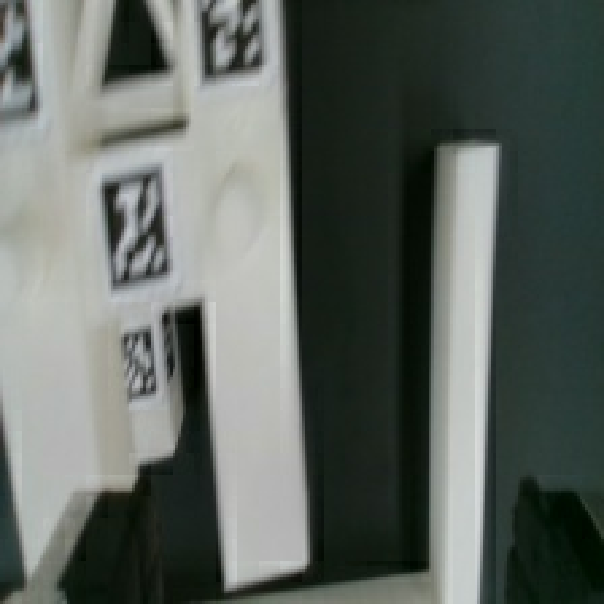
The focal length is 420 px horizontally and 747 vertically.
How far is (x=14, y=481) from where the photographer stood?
0.147 metres

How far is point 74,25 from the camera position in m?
0.138

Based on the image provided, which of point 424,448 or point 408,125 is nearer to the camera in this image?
point 408,125

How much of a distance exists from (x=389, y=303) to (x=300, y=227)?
5.8 centimetres

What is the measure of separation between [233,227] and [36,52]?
6.9 centimetres

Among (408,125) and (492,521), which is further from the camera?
(492,521)

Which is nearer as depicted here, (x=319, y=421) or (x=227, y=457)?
(x=227, y=457)

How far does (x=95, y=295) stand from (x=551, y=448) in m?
0.263

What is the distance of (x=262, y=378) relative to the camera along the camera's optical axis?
0.146 m

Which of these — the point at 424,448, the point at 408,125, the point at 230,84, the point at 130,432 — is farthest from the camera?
the point at 424,448

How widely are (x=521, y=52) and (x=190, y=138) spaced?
19.0cm

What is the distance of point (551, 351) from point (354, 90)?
0.492 feet

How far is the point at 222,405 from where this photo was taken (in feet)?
0.482

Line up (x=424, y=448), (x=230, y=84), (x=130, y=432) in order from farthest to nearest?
(x=424, y=448), (x=130, y=432), (x=230, y=84)

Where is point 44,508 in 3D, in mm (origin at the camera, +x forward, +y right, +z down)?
(149, -91, 41)

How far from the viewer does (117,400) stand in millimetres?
160

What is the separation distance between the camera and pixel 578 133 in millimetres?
242

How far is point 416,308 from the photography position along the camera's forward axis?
25.2 centimetres

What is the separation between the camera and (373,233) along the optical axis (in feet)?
0.801

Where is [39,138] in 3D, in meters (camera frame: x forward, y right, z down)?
(0.136, -0.085, -0.028)

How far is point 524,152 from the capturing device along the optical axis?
0.795 ft

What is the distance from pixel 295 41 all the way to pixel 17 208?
14.0 cm

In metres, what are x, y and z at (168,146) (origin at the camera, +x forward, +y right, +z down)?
(0.137, -0.044, -0.027)
